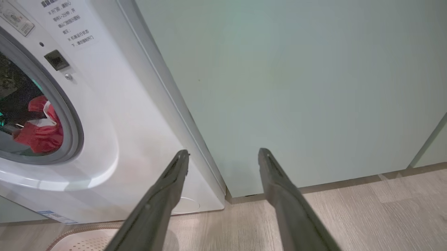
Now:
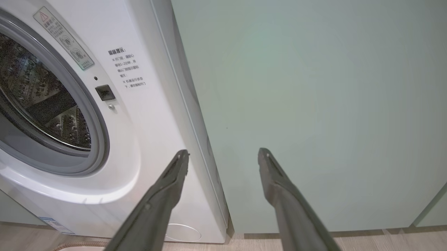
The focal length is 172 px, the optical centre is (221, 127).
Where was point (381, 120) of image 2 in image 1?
[372, 50]
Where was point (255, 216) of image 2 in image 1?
[249, 177]
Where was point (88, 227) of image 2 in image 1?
[88, 214]
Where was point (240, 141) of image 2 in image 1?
[219, 96]
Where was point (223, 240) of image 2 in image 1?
[223, 206]
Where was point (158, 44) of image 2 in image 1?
out of view
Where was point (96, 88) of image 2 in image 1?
[46, 56]
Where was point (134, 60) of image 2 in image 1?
[73, 10]
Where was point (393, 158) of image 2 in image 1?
[388, 94]
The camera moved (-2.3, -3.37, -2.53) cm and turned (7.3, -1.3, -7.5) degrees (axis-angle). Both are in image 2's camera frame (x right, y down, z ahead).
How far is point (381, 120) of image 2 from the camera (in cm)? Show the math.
Same point in image 1: (372, 50)
Lens distortion: too large to triangulate
Estimated depth: about 22.9 cm
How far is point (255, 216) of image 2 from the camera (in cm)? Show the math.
Same point in image 1: (249, 177)
Lens distortion: small
With the camera's turn undone = (249, 177) rotated by (-7.3, 1.3, 7.5) degrees = (246, 206)
Parallax in y = 206 - 216 = -10 px
Pixels from centre = 206 - 127 = 79 px
Depth = (focal length * move down - pixels from centre * move ahead) / parallax = (172 * (-3.37) - 79 * (-2.53)) / (-10) = (-579.64 - (-199.87)) / (-10) = -379.77 / (-10) = 38.0 cm
